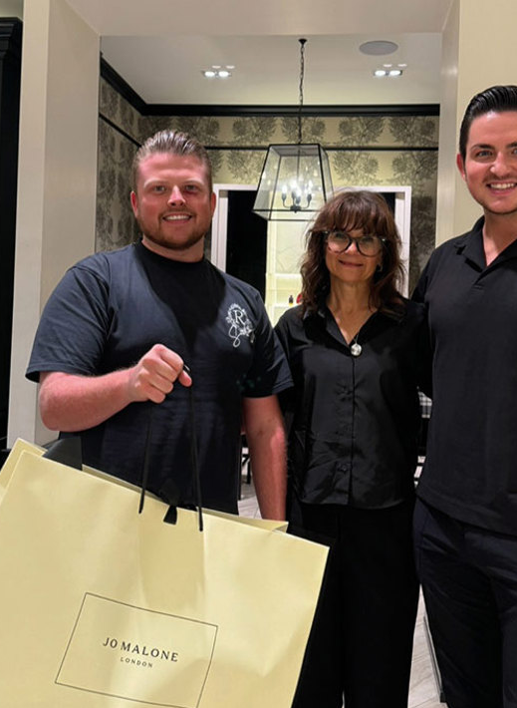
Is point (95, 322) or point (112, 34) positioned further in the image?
point (112, 34)

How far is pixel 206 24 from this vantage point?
8.41ft

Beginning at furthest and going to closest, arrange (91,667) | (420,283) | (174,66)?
(174,66) → (420,283) → (91,667)

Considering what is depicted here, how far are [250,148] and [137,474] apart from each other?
16.6ft

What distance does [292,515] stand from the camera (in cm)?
153

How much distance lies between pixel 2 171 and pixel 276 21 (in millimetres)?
1222

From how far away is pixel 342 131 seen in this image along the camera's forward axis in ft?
19.0

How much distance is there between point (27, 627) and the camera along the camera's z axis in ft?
2.83

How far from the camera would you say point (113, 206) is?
541 cm

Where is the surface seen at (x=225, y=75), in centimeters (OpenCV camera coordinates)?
(-25, -211, 503)

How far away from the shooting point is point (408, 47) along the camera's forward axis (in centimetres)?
425

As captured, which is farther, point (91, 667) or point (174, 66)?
point (174, 66)

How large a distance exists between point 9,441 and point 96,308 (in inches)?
55.1

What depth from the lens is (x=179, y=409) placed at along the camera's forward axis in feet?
4.26

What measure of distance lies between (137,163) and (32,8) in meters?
1.41

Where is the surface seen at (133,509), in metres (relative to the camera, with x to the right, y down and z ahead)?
(-0.16, 0.20, 0.91)

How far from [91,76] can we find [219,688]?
8.22 feet

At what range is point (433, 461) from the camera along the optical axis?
1369 mm

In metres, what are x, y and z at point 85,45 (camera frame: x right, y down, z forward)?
(-0.68, -1.21, 2.63)

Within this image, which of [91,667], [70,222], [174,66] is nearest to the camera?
[91,667]

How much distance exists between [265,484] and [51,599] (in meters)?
0.66

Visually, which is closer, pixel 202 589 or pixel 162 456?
pixel 202 589

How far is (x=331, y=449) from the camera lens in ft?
4.79
